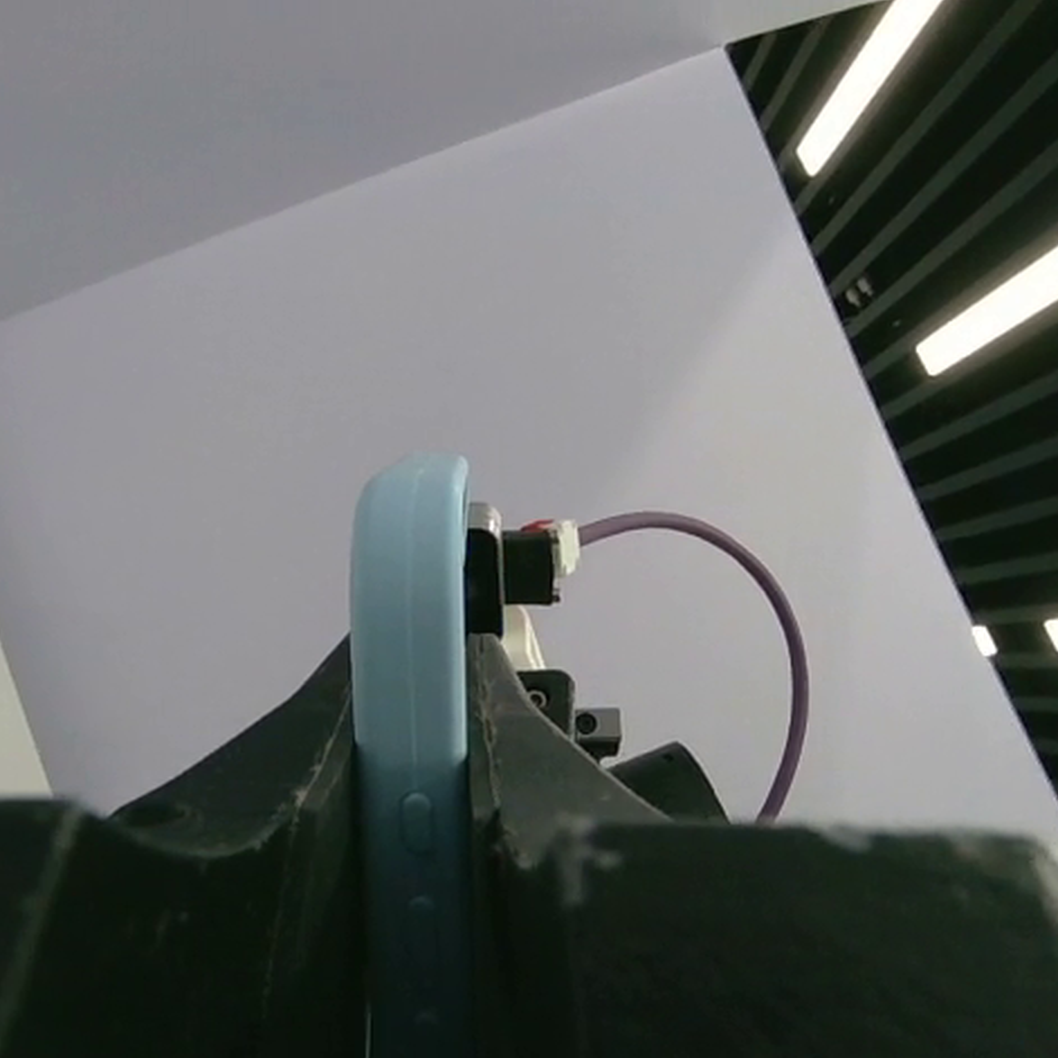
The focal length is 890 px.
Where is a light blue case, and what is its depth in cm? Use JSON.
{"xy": [409, 526], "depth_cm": 9.8}
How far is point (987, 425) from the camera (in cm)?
254.7
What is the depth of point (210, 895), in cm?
4.6
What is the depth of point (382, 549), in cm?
9.7
